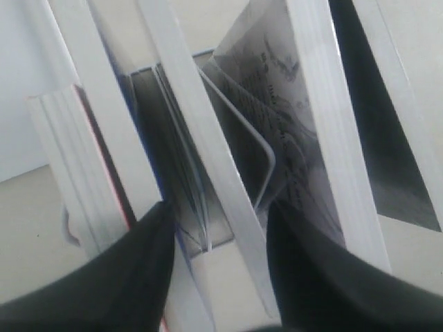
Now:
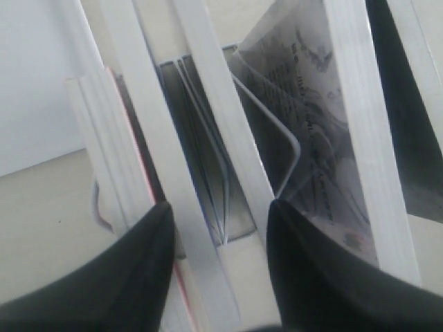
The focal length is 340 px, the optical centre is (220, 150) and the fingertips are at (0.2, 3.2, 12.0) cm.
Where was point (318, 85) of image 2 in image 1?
[287, 94]
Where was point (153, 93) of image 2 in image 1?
[116, 103]
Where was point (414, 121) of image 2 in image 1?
[386, 125]
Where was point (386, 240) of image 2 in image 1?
[359, 248]
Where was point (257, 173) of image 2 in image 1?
[232, 181]
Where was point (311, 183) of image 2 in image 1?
[286, 191]
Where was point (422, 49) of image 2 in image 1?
[391, 54]
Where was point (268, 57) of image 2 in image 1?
[240, 65]
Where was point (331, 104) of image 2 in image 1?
[301, 113]
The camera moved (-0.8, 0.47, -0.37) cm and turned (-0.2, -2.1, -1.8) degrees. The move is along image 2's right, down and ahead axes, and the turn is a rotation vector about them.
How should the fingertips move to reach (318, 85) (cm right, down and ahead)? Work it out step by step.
Same point in image 1: (287, 94)
Lens distortion: small
Corrected for the turn = (287, 94) rotated by (0.2, 2.1, 1.8) degrees = (302, 95)
Disparity in x = 302 − 318 = -16 px
Pixels from centre = 302 − 220 = 82 px
Depth = (focal length × move right − pixels from centre × move ahead) ÷ disparity = (340 × (-0.8) − 82 × (-0.37)) ÷ (-16) = (-272 − (-30.34)) ÷ (-16) = -241.66 ÷ (-16) = 15.1 cm
Right of the camera = (x − centre x) × depth ÷ focal length = (318 − 220) × 15.1 ÷ 340 = 4.4 cm
Down from the camera = (y − centre y) × depth ÷ focal length = (85 − 150) × 15.1 ÷ 340 = -2.9 cm
From the fingertips = (right, down, depth) − fingertips = (4.4, -2.9, 15.1) − (0.2, 3.2, 12.0) = (4.2, -6.1, 3.1) cm
Is that point where the fingertips would close? no
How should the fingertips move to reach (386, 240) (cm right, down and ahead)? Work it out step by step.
Same point in image 1: (359, 248)
Lens distortion: small
Corrected for the turn = (359, 248) rotated by (0.2, 2.1, 1.8) degrees = (370, 253)
Disparity in x = 370 − 386 = -16 px
Pixels from centre = 370 − 220 = 150 px
Depth = (focal length × move right − pixels from centre × move ahead) ÷ disparity = (340 × (-0.8) − 150 × (-0.37)) ÷ (-16) = (-272 − (-55.5)) ÷ (-16) = -216.5 ÷ (-16) = 13.5 cm
Right of the camera = (x − centre x) × depth ÷ focal length = (386 − 220) × 13.5 ÷ 340 = 6.6 cm
Down from the camera = (y − centre y) × depth ÷ focal length = (240 − 150) × 13.5 ÷ 340 = 3.6 cm
From the fingertips = (right, down, depth) − fingertips = (6.6, 3.6, 13.5) − (0.2, 3.2, 12.0) = (6.4, 0.4, 1.5) cm
Is that point where the fingertips would close? no
